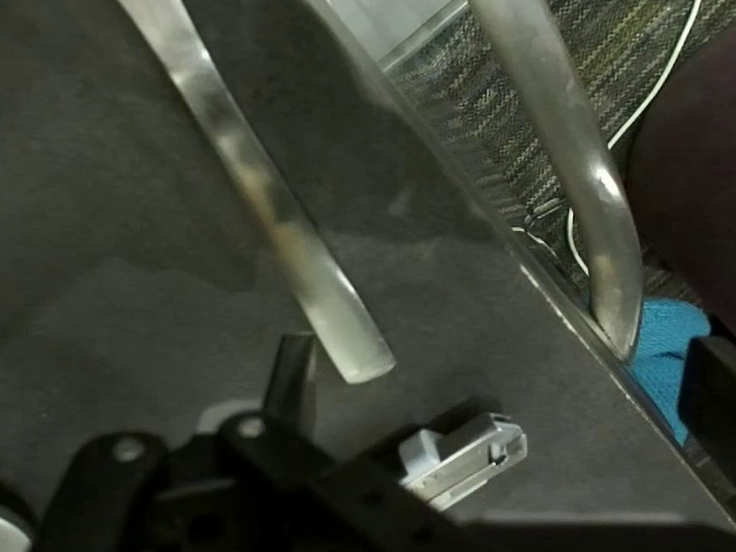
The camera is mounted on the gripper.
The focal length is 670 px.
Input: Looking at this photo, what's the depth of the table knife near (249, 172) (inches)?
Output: 7 inches, roughly.
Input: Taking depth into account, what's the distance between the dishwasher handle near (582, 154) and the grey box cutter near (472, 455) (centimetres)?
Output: Best guess: 13 centimetres.
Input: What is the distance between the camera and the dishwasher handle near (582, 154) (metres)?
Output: Approximately 0.28 metres.
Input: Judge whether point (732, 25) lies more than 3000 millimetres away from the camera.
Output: No.
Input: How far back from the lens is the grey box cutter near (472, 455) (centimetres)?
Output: Its depth is about 23 centimetres.
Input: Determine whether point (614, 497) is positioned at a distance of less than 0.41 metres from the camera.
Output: Yes.
